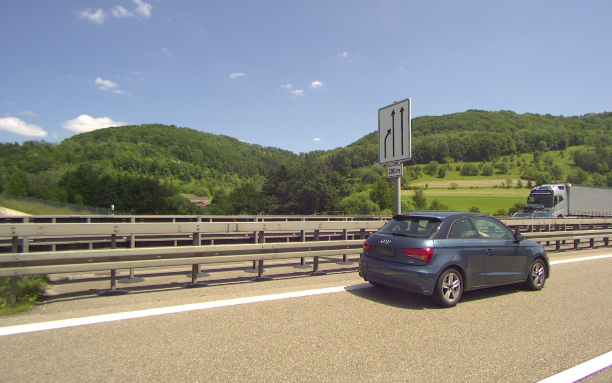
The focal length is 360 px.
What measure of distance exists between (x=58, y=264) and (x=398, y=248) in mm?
5002

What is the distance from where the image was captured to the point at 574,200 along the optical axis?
121 feet

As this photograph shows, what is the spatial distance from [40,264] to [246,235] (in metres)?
4.11

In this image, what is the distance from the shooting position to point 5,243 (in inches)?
207

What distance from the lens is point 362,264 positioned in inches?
214

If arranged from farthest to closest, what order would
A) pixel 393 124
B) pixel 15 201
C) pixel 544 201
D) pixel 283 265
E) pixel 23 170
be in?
pixel 23 170, pixel 15 201, pixel 544 201, pixel 393 124, pixel 283 265

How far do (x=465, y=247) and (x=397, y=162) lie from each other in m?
4.56

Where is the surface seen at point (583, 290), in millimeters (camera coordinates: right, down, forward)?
(4946, 1700, 6353)

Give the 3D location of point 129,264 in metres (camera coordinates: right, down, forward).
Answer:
(-2.85, 1.13, 5.78)

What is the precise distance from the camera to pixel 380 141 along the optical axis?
10399mm

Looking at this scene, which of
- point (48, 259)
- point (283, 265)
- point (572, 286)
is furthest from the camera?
point (283, 265)

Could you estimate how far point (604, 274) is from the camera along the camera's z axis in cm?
787

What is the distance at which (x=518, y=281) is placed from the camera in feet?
21.1

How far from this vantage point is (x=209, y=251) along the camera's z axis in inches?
256

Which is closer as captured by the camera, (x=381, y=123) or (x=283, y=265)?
(x=283, y=265)

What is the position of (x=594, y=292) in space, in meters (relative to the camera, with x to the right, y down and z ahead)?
(5.02, 1.68, 6.20)

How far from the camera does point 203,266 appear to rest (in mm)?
8535

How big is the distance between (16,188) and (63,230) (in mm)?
76516

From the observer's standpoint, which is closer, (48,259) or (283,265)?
(48,259)

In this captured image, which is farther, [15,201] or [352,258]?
[15,201]

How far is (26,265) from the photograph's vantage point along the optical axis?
519 cm

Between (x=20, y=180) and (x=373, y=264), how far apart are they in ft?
264

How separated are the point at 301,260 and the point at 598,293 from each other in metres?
5.97
